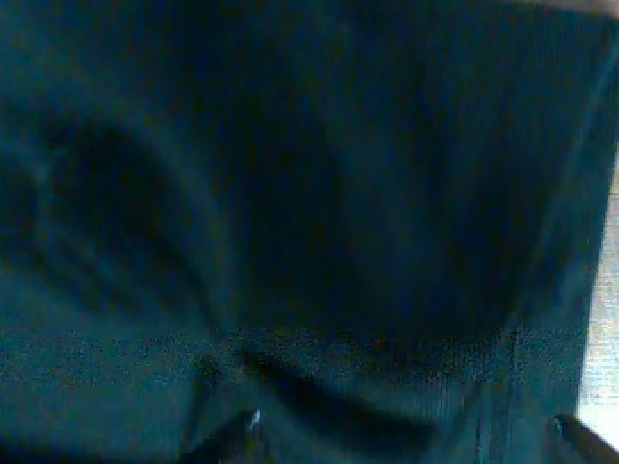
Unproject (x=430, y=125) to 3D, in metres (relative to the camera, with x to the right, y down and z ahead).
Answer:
(0.025, -0.022, 0.119)

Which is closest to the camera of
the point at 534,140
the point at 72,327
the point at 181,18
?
the point at 534,140

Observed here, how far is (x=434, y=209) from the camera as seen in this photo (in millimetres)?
121

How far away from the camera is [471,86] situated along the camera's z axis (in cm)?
11.4

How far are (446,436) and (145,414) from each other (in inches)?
3.21

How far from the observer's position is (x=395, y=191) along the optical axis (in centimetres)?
12.4

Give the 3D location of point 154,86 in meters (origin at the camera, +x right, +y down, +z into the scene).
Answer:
(-0.035, -0.034, 0.142)

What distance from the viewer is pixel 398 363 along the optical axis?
129 millimetres

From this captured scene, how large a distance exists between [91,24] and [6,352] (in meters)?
0.094

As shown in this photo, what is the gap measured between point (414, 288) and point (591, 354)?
0.131 ft

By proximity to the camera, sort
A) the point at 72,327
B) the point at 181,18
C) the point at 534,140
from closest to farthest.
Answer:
the point at 534,140, the point at 181,18, the point at 72,327

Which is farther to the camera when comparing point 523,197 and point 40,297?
point 40,297

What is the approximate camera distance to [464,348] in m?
0.123

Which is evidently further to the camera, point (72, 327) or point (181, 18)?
point (72, 327)

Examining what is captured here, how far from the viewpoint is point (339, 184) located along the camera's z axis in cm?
12.9

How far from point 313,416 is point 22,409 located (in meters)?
0.091

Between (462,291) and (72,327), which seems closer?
(462,291)

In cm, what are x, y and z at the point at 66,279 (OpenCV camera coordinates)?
(-6.1, 1.2, 16.1)

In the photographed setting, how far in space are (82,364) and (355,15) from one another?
0.117 m

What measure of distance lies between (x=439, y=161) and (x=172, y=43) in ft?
0.223

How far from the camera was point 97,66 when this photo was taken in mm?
147

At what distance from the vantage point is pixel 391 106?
0.122m

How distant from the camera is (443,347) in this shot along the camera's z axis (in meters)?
0.125
